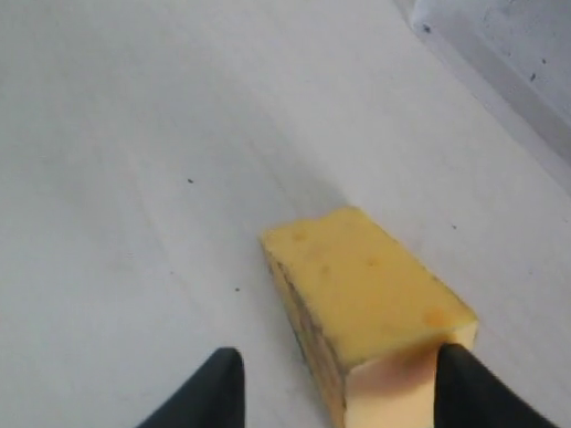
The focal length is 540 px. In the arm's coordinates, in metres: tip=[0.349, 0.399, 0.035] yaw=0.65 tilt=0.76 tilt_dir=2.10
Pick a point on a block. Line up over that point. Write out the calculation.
Block: at (372, 316)
Going straight down, the gripper lands at: (341, 382)
Gap right in the picture ≈ 0.005 m
Gap up in the picture ≈ 0.014 m
Picture right, in the arm's axes = (cos(yaw), sin(yaw)) = (cos(0.65), sin(0.65)) = (0.796, 0.605)
Picture up, in the arm's axes = (-sin(yaw), cos(yaw)) = (-0.605, 0.796)
Move = gap right × picture right + gap up × picture up = 0.005 × (0.796, 0.605) + 0.014 × (-0.605, 0.796) = (-0.004, 0.014) m
New position = tip + move = (0.349, 0.399) + (-0.004, 0.014) = (0.345, 0.413) m
Distance to move = √((-0.004)² + 0.014²) = 0.015 m
Lined up already (within 0.02 m)? 0.015 < 0.02, so yes
